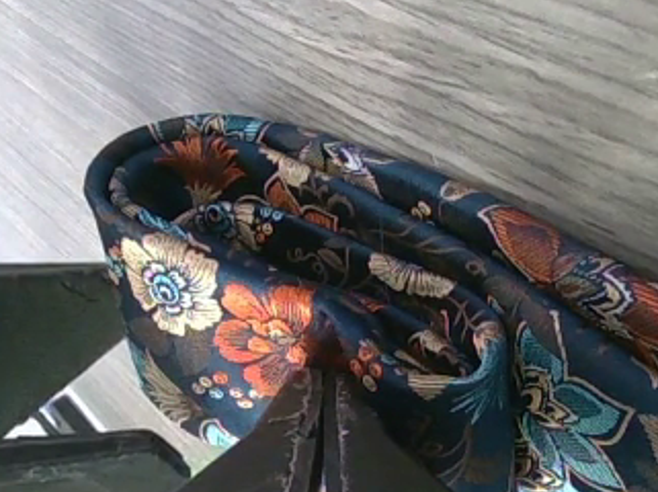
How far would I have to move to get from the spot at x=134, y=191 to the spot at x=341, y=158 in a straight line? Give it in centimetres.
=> 4.2cm
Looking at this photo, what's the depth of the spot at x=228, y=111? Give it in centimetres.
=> 18.1cm
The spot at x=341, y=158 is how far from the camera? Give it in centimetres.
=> 14.7cm
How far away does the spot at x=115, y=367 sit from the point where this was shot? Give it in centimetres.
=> 35.8cm
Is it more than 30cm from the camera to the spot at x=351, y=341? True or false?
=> false
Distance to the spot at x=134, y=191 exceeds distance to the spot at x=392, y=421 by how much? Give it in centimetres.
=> 4.0cm
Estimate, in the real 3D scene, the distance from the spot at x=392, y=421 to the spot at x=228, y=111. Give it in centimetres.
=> 9.0cm
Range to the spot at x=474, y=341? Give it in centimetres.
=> 12.1cm
